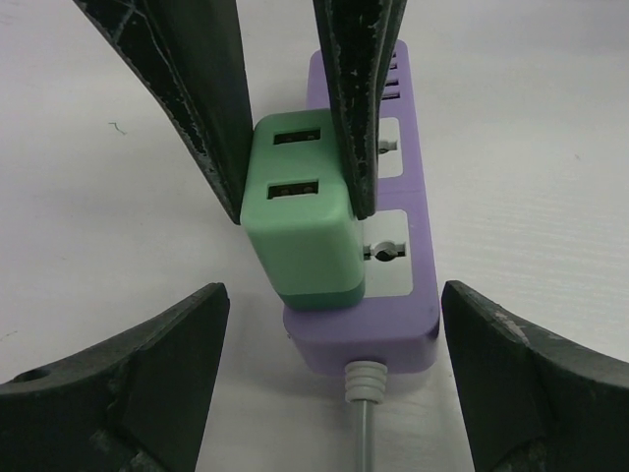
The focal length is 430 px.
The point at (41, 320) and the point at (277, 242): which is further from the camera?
the point at (41, 320)
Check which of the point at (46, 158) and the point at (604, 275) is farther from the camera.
the point at (46, 158)
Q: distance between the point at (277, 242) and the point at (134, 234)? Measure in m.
0.141 m
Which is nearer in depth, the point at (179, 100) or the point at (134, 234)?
the point at (179, 100)
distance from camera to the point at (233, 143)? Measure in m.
0.100 m
